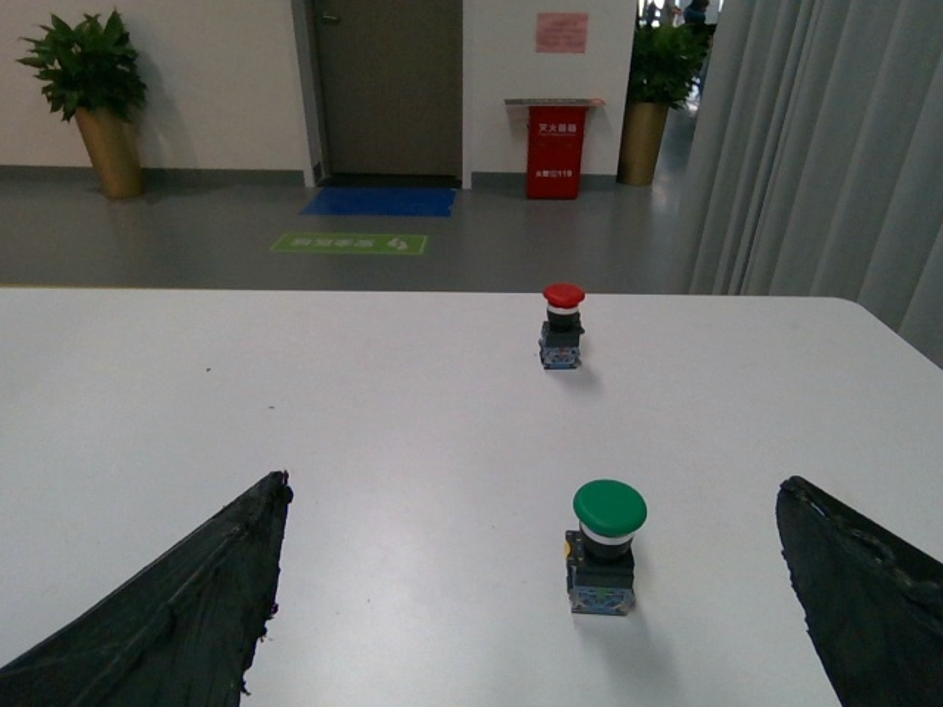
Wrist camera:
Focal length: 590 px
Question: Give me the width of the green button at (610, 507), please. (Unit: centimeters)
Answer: approx. 3.6 cm

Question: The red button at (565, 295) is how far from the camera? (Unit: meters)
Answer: approx. 0.531 m

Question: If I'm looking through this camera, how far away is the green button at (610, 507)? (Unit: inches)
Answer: approx. 11.6 in

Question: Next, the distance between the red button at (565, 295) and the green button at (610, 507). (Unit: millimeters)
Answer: approx. 272 mm

